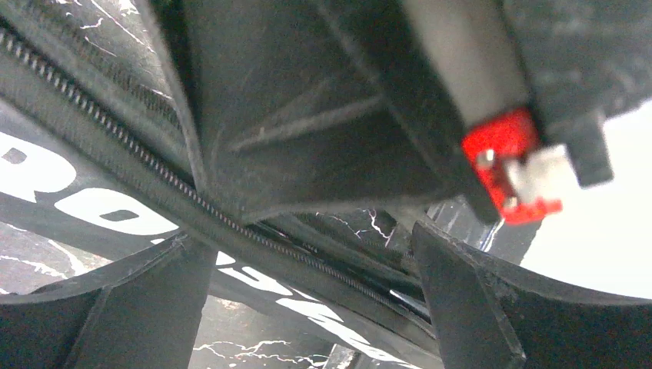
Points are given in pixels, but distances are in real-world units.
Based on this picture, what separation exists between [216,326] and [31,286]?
0.127 metres

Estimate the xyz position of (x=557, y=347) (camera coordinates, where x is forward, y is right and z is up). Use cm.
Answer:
(6.0, 4.3, -2.9)

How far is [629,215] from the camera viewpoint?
14.76 inches

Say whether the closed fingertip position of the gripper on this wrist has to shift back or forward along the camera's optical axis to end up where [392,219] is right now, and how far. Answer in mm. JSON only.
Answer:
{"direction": "forward", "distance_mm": 138}

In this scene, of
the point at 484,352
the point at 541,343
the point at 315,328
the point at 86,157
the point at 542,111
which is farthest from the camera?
the point at 315,328

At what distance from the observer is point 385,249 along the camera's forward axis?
11.48 inches

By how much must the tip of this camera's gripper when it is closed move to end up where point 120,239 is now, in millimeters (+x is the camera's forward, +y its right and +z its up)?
(76, -134, -18)

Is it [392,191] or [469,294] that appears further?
[469,294]

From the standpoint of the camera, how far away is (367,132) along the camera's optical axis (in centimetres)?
6.4

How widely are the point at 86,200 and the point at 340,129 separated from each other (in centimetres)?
19.9

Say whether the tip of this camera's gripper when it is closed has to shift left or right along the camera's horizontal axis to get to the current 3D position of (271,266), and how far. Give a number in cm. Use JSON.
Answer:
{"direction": "left", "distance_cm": 2.0}

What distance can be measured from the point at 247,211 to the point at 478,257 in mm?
70

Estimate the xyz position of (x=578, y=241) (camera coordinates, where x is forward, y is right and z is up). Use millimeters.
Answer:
(361, 284, -59)

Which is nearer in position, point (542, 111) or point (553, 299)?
point (542, 111)

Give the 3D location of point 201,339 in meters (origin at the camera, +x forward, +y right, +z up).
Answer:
(0.264, -0.094, -0.120)

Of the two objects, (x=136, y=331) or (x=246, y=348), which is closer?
(x=136, y=331)

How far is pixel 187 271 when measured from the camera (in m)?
0.116

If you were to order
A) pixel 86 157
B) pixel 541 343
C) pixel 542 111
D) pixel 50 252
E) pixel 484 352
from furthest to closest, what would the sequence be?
1. pixel 50 252
2. pixel 86 157
3. pixel 484 352
4. pixel 541 343
5. pixel 542 111

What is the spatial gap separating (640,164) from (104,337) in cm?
49.4

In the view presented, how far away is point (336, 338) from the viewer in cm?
27.3

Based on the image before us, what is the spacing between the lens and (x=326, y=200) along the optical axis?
0.081m

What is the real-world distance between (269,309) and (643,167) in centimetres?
42.6

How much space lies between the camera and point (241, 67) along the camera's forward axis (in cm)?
6.5

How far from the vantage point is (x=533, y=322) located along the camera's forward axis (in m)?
0.067

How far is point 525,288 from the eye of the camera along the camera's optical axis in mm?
74

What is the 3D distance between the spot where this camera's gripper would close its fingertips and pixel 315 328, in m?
0.156
